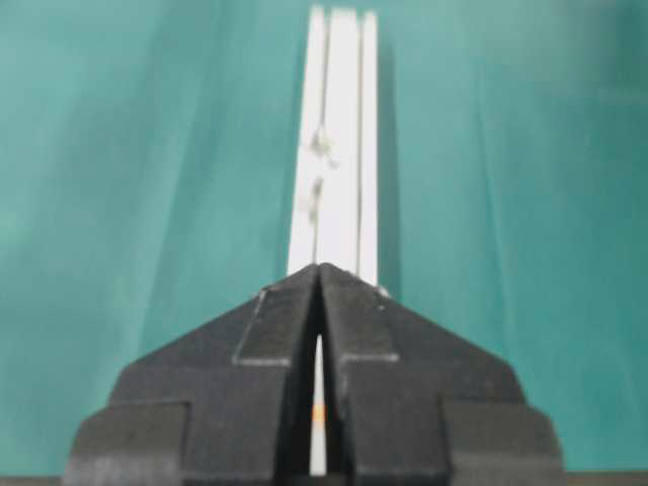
Where along the depth axis is the rail seen at x=342, y=131, counting from the camera in cm? Round it. Leave out the unit.
50
What distance is the spot at x=227, y=65 from the camera at in cm? Round it. Leave out the unit.
56
i need the depth for the spot at x=304, y=36
In cm, please. Round it. Leave out the unit.
59
How far from the camera would you say the spot at x=556, y=107 is in cm? Round it. Leave out the unit.
57
Please tell me the depth of the spot at x=616, y=249 as seen from the camera. In cm, please. Round it. Leave out the unit.
50
how far is it the rail seen at x=342, y=131 to the spot at x=583, y=268
In cm, please. Round it. Leave out the unit.
21
